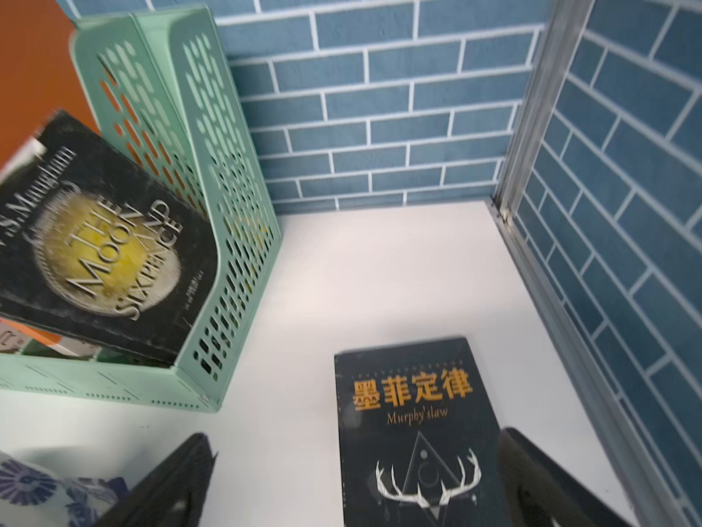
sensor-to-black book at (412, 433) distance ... 0.283 meters.
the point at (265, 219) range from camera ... 0.429 meters.
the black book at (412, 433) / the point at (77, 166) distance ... 0.371 meters.
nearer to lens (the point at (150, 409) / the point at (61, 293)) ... The point at (61, 293).
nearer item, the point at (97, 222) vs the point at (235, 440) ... The point at (97, 222).
